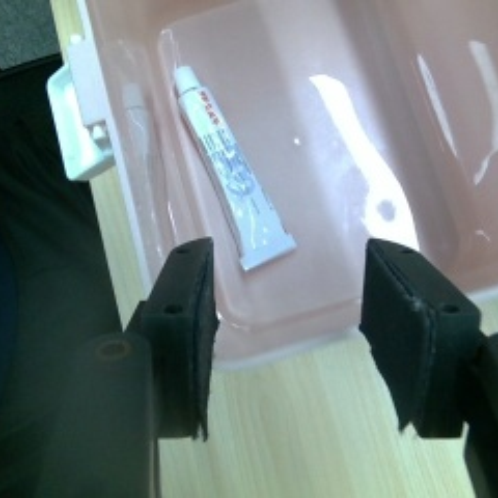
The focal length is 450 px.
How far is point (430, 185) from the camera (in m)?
0.268
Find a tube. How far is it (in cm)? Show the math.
Pixel: (231, 164)
Edge pixels: (177, 71), (271, 261)
Span in pixels = sqrt((271 - 177)^2 + (261 - 71)^2) = 212 px
Actual span: about 12.9 cm
Depth = focal length * actual span / span in pixels = 450 * 12.9 / 212 = 27.4 cm
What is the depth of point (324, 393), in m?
0.263
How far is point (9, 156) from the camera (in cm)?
37.0
